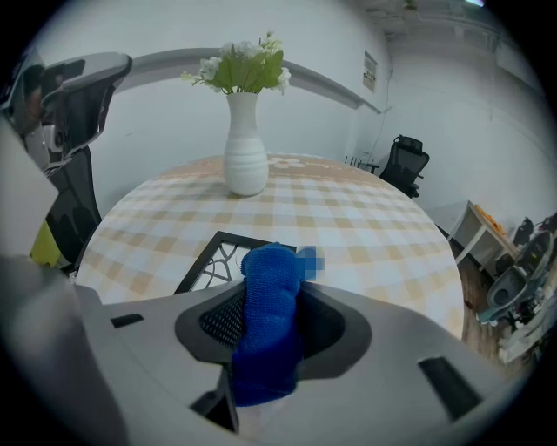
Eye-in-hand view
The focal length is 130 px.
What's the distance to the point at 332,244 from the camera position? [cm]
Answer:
18.1cm
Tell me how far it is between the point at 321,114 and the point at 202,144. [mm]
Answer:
1326mm
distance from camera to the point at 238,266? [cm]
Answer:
14.0cm
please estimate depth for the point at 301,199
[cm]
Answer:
27.9cm
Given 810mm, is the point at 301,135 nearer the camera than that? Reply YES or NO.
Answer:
NO
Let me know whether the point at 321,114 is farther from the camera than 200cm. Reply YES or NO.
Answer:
NO
